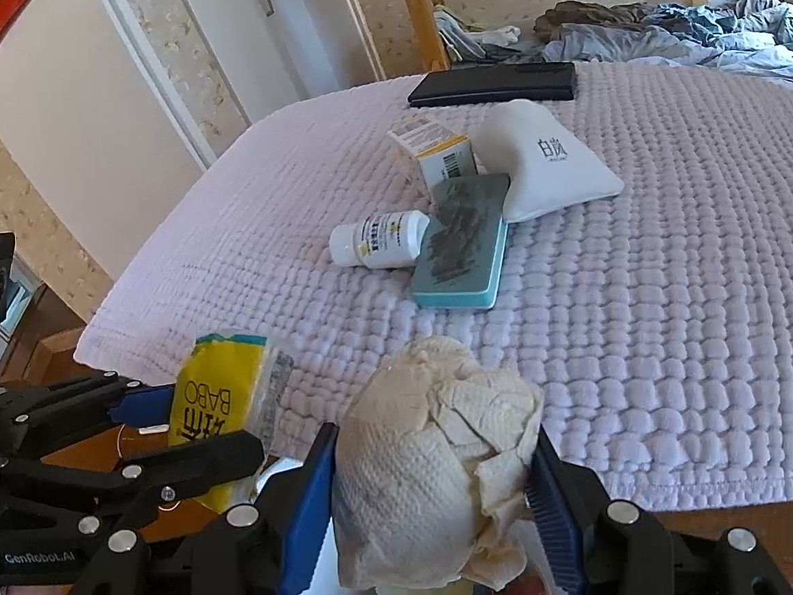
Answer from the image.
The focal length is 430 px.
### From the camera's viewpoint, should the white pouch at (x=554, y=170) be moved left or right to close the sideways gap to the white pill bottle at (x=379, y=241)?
left

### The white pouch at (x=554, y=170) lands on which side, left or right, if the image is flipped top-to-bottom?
right

